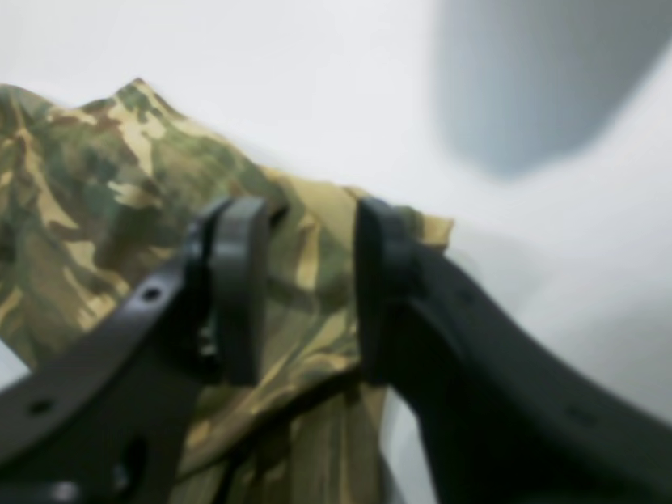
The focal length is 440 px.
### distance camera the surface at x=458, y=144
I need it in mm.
about 198 mm

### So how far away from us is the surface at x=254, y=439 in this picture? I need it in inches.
about 7.8 in

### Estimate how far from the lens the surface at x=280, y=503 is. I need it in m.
about 0.189 m

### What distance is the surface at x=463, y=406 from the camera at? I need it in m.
about 0.071 m

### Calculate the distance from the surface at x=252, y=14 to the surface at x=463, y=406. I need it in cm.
about 26.3 cm

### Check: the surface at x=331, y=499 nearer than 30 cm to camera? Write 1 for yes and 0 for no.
1

